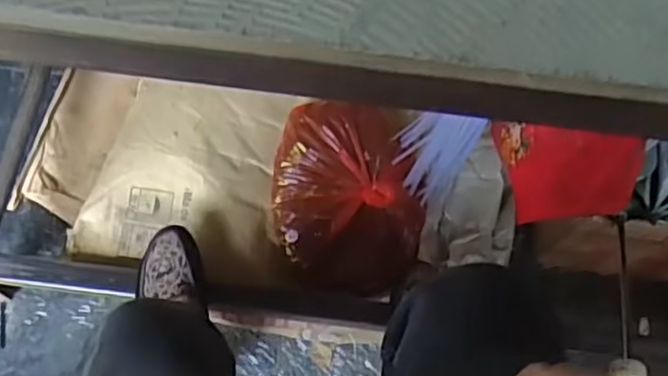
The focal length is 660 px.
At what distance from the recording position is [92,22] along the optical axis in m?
0.30

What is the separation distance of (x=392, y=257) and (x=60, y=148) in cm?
60.5

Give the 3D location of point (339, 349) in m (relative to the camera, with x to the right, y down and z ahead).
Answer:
(0.008, 0.257, 1.049)

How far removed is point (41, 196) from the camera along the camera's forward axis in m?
1.11

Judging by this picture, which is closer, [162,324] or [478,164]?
[162,324]

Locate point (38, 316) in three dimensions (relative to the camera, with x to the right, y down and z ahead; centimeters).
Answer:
(-46.6, 20.2, 103.3)

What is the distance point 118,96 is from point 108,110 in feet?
0.10

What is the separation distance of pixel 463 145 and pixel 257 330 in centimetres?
43.2

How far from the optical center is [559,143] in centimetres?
68.5

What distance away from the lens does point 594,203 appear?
77.8 centimetres

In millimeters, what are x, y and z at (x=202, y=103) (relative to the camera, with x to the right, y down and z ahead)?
(-209, -134, 1041)

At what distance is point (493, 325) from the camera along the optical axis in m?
0.47

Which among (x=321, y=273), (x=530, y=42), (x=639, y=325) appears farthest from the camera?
(x=639, y=325)

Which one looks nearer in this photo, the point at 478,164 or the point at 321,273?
the point at 321,273

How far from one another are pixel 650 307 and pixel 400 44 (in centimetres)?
111.6

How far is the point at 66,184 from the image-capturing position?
111.6 centimetres

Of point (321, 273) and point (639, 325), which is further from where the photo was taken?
point (639, 325)

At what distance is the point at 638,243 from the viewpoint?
1.02m

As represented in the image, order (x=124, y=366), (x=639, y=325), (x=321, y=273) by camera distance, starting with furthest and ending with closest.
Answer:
(x=639, y=325), (x=321, y=273), (x=124, y=366)

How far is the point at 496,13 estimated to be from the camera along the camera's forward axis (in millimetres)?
324

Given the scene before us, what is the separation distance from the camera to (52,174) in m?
1.12

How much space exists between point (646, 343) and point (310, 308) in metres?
0.57

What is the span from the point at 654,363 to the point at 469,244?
0.36m
